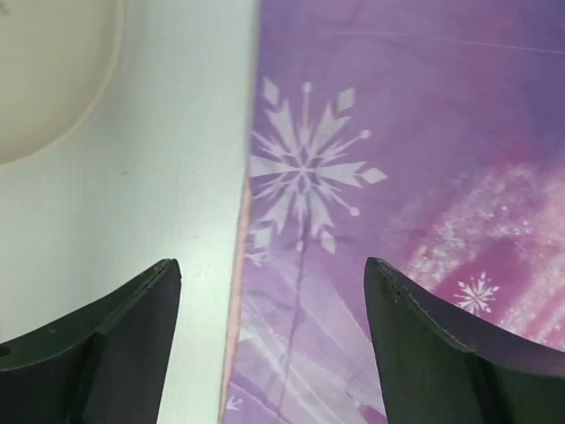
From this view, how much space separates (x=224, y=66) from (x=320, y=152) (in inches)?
3.53

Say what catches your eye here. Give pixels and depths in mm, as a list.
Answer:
- cream plate (0, 64): 272 mm

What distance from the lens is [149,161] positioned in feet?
0.995

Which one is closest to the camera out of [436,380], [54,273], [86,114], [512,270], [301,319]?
[436,380]

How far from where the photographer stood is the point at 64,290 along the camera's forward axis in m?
0.312

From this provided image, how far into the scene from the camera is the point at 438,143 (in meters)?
0.341

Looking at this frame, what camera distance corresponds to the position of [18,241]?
0.980 ft

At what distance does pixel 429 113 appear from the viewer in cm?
33.5

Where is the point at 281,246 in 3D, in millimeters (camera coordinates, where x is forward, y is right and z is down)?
(334, -1, 26)

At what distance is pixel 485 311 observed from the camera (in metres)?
0.382

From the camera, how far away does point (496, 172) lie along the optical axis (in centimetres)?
35.6

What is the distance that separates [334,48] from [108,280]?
0.752 ft

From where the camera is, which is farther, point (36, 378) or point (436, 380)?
point (436, 380)

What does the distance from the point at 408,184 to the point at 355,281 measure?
8.6cm

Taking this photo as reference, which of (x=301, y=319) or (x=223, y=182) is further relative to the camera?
(x=301, y=319)

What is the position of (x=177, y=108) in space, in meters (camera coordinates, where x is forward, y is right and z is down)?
(0.299, -0.071, -0.070)

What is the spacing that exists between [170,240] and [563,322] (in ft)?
1.140

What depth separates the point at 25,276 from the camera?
305 millimetres
